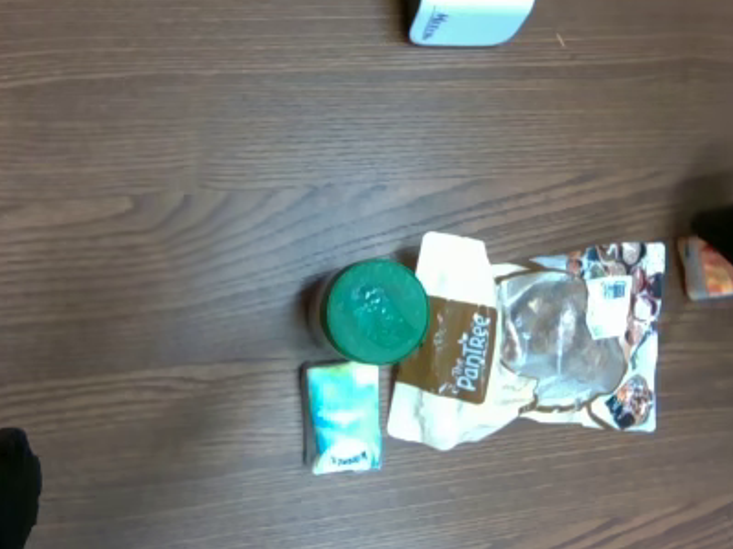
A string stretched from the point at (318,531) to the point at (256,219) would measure 9.2 inches.
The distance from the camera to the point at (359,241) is 18.1 inches.
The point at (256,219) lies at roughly 17.4 inches from the camera.
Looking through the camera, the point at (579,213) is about 19.8 inches away.
